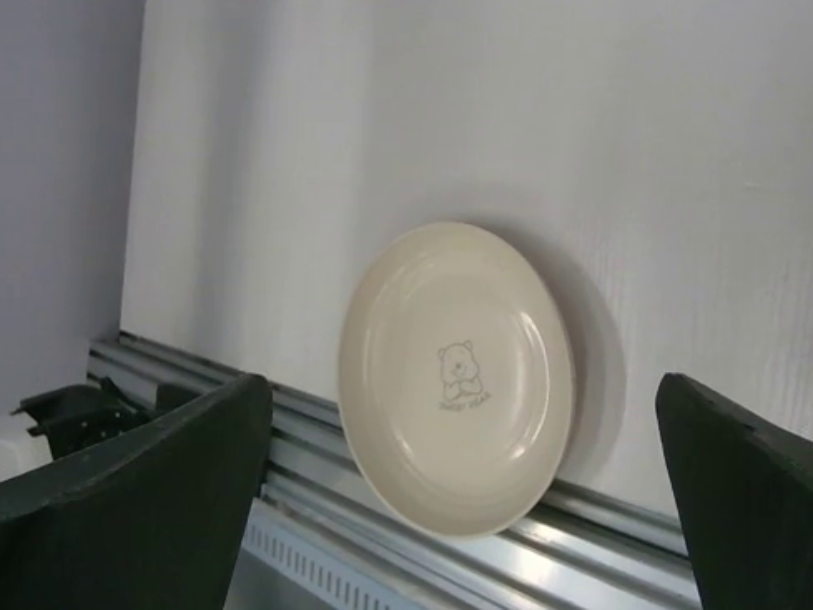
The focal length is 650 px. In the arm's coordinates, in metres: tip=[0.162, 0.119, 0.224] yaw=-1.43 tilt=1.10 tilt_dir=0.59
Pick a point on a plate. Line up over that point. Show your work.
Plate: at (454, 351)
Spot straight below the gripper: (752, 354)
Error right in the picture ≈ -0.193 m
Error up in the picture ≈ -0.004 m
Picture right, in the arm's axes = (cos(yaw), sin(yaw)) = (cos(-1.43), sin(-1.43)) = (0.140, -0.990)
Picture up, in the arm's axes = (-sin(yaw), cos(yaw)) = (0.990, 0.140)
Move = error right × picture right + error up × picture up = -0.193 × (0.140, -0.990) + (-0.004) × (0.990, 0.140) = (-0.031, 0.191) m
Goal = tip + move = (0.162, 0.119) + (-0.031, 0.191) = (0.131, 0.310) m
Length of the move = √((-0.031)² + 0.191²) = 0.193 m
Already lined up (within 0.02 m)? 0.193 ≥ 0.02, so no
